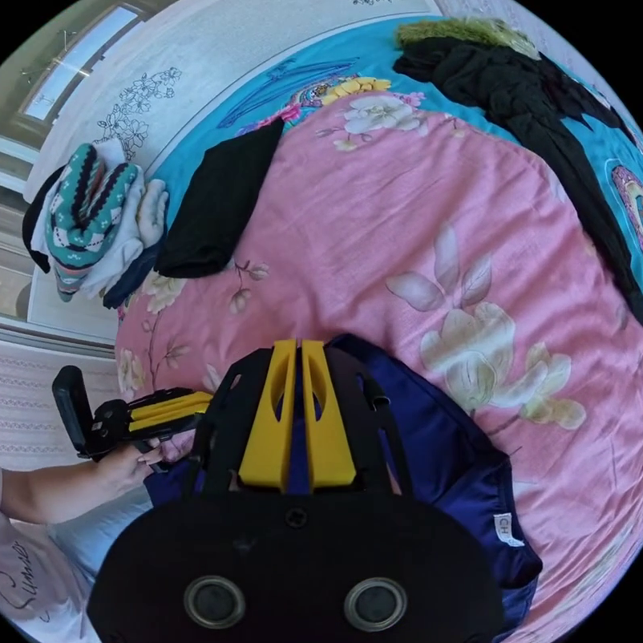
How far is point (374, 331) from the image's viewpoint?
197mm

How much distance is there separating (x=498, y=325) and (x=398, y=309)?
0.09 metres

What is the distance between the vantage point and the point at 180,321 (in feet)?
1.07

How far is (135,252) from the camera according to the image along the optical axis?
39.3 centimetres

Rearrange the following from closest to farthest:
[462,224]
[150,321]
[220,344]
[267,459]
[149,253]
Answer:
[267,459]
[462,224]
[220,344]
[150,321]
[149,253]

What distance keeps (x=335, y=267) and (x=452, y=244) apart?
0.12 meters

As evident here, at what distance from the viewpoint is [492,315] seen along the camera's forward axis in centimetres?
15.9

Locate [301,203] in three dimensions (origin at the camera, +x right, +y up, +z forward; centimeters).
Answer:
(-2.2, 15.1, 26.6)

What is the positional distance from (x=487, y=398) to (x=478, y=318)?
0.07m

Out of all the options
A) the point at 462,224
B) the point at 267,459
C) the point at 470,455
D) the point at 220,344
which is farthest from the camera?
the point at 220,344

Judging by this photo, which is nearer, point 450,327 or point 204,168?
point 450,327

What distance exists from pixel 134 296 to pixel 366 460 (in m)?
0.61

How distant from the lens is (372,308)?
0.663 feet

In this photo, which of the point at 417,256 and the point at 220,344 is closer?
the point at 417,256

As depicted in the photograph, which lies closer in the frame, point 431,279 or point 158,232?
point 431,279

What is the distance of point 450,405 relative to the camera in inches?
6.26

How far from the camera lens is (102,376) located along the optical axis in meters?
1.07

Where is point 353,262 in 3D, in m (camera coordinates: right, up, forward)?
(0.032, 0.059, 0.222)

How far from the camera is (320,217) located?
0.820 feet

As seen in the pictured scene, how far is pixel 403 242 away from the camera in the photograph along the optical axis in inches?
8.07

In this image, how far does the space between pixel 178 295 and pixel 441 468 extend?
44.2 centimetres

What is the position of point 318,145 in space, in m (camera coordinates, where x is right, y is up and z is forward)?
(0.003, 0.267, 0.284)

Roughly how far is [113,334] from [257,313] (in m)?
1.67
